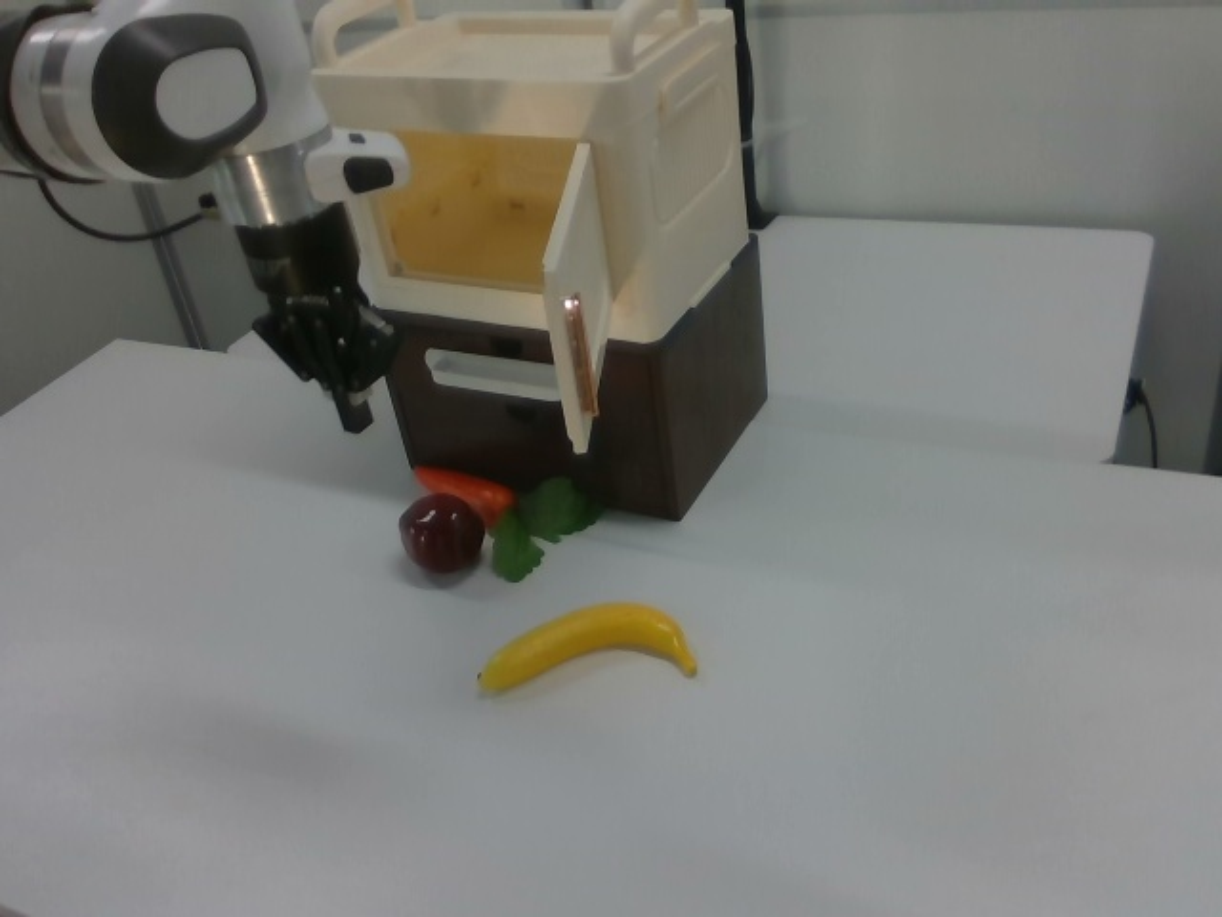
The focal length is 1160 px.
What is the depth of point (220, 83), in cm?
67.0
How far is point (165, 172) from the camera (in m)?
0.67
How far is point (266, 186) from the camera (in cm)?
74.8
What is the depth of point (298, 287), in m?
0.79
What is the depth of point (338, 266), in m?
0.80
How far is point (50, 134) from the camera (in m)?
0.66
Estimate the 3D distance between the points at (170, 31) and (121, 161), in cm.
7.8
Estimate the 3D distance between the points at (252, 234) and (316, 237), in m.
0.05
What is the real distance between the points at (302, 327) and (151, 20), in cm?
24.4
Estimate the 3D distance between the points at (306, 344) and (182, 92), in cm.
23.0
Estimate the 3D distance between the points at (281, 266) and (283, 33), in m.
0.15
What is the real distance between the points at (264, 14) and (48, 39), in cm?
12.3
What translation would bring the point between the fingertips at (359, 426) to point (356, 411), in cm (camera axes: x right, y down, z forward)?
0.1, -1.1, -1.9
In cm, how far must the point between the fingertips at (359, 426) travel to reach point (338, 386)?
4.6
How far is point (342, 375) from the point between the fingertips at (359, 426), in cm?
5.7
